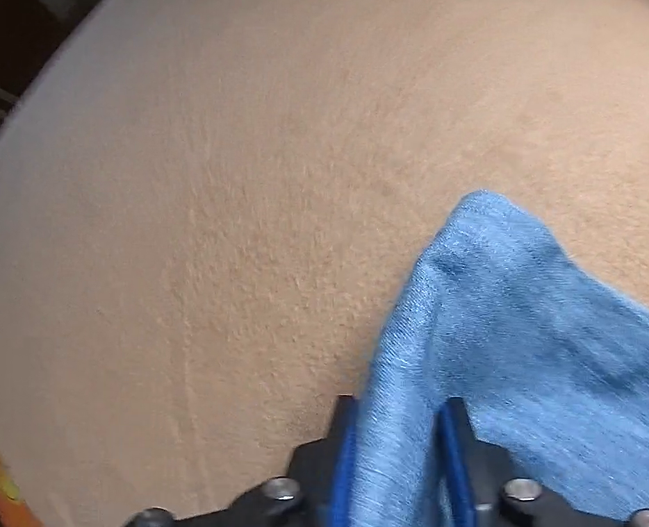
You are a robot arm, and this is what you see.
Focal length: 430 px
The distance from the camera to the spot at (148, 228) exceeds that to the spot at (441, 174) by 1.4 inches.
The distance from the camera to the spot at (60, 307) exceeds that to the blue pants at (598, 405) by 3.9 inches.
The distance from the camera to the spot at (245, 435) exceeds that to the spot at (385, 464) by 2.7 inches.
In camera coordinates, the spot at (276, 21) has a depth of 9.4 inches.
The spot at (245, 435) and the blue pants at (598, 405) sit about 5.2 inches from each other.
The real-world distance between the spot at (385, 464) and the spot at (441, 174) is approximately 4.9 inches.
